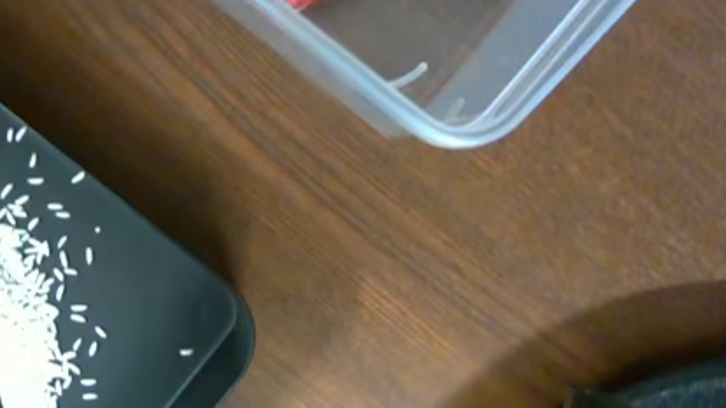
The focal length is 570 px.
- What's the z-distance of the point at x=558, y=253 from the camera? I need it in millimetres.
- 264 mm
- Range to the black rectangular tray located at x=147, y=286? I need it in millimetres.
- 232 mm
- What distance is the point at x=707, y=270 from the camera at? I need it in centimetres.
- 27.4 cm
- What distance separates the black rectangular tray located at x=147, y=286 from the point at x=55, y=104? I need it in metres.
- 0.088 m
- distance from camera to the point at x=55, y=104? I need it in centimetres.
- 23.0 cm
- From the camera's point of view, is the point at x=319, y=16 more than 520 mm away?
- no
